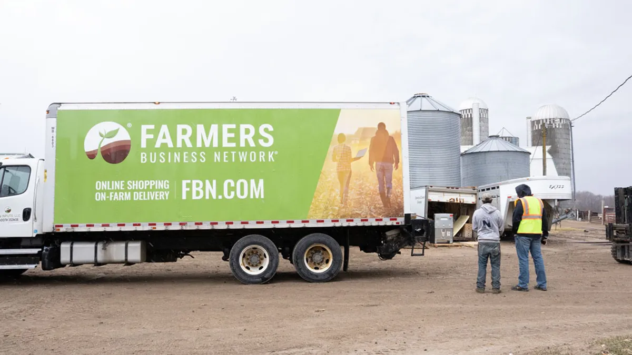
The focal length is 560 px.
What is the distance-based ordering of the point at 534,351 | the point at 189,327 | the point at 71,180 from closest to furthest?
the point at 534,351, the point at 189,327, the point at 71,180

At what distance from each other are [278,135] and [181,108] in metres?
2.02

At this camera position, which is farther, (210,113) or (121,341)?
(210,113)

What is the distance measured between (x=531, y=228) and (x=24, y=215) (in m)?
9.88

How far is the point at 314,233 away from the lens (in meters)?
11.7

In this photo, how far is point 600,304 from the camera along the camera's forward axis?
8.86 meters

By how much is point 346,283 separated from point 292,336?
15.7 ft

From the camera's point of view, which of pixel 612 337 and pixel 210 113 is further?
pixel 210 113

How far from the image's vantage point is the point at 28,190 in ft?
37.8

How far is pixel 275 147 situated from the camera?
1156 centimetres

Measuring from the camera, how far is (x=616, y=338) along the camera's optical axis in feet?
21.3

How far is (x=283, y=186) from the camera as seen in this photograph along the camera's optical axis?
452 inches

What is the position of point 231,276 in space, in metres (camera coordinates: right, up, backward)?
(-1.97, -2.32, -13.13)

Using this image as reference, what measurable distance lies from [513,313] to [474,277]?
4223 mm

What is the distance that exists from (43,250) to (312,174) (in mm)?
5649

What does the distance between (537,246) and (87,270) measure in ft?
36.4

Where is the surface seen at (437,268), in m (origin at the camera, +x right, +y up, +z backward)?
(3.13, -2.34, -14.48)

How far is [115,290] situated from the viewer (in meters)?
11.1

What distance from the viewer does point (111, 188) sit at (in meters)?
11.2

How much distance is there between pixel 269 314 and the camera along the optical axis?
838 cm

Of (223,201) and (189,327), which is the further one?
(223,201)

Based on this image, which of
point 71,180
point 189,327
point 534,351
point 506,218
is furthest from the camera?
point 506,218

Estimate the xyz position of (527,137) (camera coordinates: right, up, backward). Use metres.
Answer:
(19.89, 3.80, -52.84)
